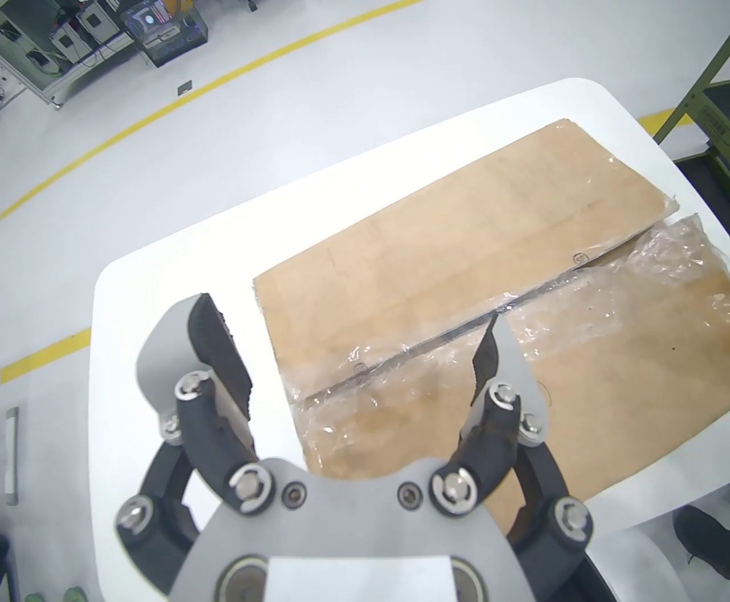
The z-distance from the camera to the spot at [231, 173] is 55.5 inches.
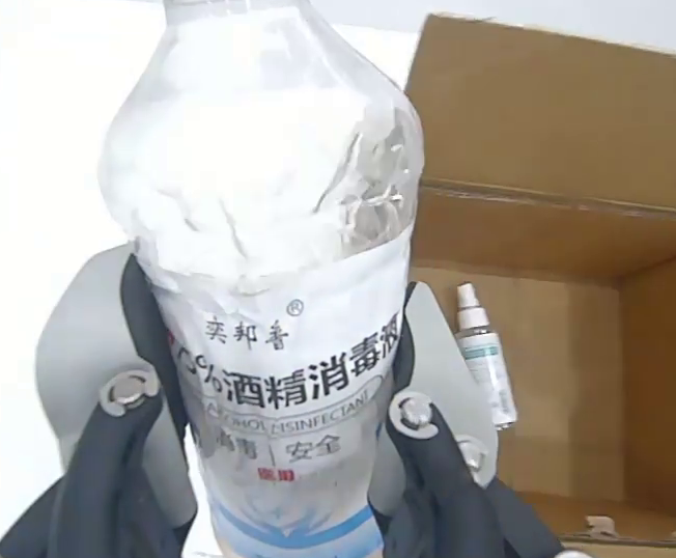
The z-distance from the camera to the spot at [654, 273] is 19.7 inches.
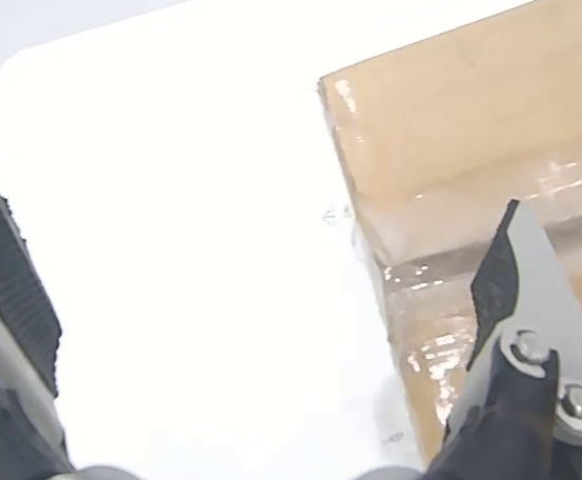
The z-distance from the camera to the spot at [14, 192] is 20.1 inches.
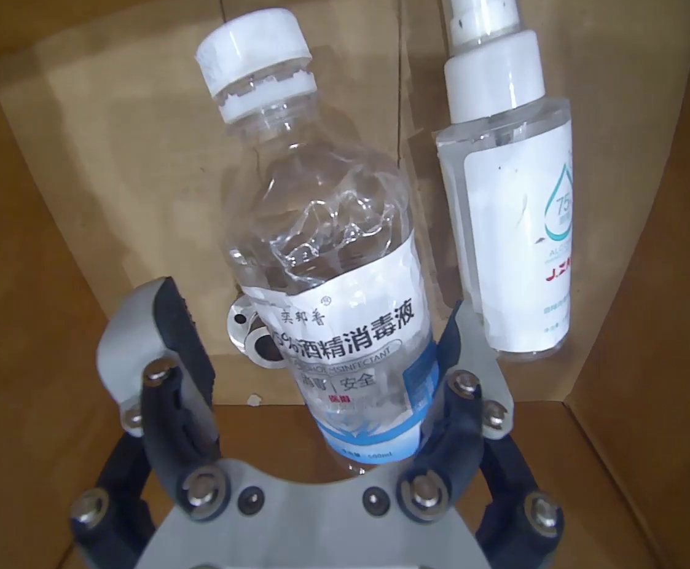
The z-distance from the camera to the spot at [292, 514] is 2.0 inches.
